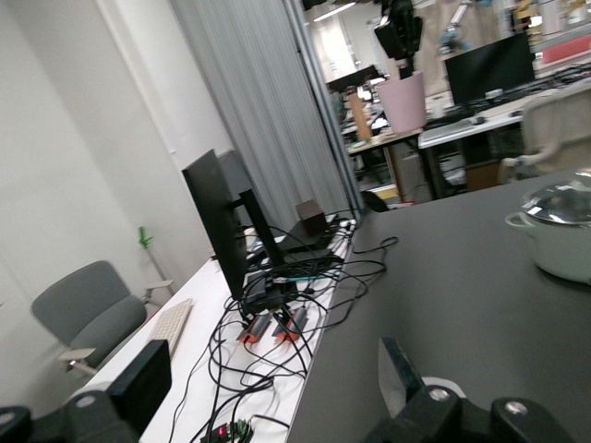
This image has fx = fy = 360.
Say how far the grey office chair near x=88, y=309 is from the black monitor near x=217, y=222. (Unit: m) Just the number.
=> 1.37
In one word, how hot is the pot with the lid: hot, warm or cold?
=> Unknown
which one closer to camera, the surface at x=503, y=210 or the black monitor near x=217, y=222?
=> black monitor near x=217, y=222
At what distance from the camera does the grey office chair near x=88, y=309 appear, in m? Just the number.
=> 1.80
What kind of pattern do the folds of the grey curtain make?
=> The folds make a pattern of vertical stripes running along the curtain.
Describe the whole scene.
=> This is an office or lab space seen at a tilt, with a white desk covered in tangled black cables, monitors and a keyboard beside a dark grey tabletop. A pot with a lid sits on the grey tabletop at the right, and a grey chair stands by the wall at the left. Behind a grey curtain there are more desks, a monitor and a robot arm holding a pink container.
